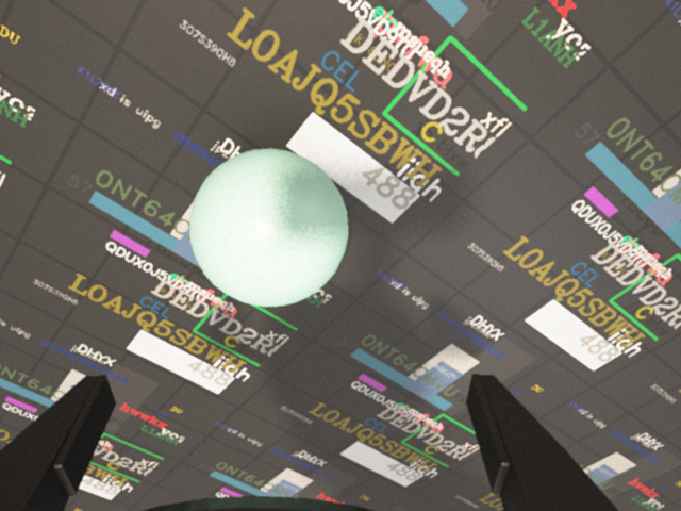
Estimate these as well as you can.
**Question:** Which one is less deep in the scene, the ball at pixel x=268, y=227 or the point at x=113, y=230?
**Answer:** ball at pixel x=268, y=227

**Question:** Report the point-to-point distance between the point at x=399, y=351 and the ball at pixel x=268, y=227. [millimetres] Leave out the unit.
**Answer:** 157

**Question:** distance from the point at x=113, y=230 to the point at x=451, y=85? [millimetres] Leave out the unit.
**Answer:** 184

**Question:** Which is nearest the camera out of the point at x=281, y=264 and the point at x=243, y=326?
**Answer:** point at x=281, y=264

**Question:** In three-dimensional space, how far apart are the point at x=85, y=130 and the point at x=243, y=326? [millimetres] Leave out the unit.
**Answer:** 137

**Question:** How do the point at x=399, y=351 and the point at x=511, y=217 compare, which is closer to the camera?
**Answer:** point at x=511, y=217

